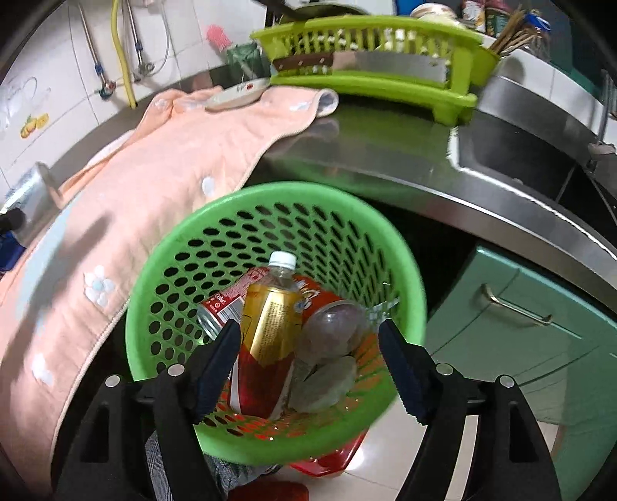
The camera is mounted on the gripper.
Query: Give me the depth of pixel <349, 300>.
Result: 10.4 in.
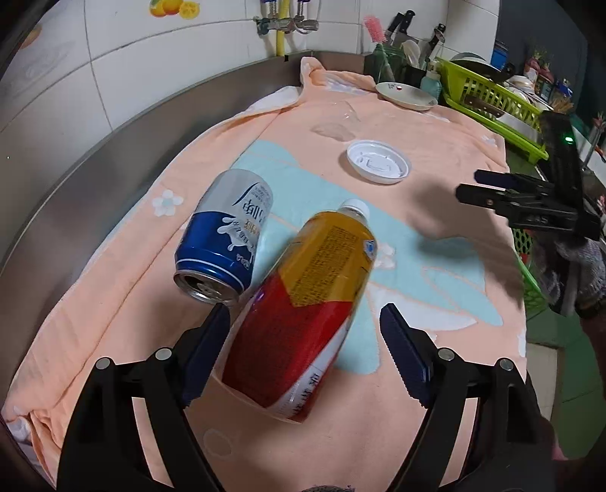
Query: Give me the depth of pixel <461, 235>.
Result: 9.5 in.
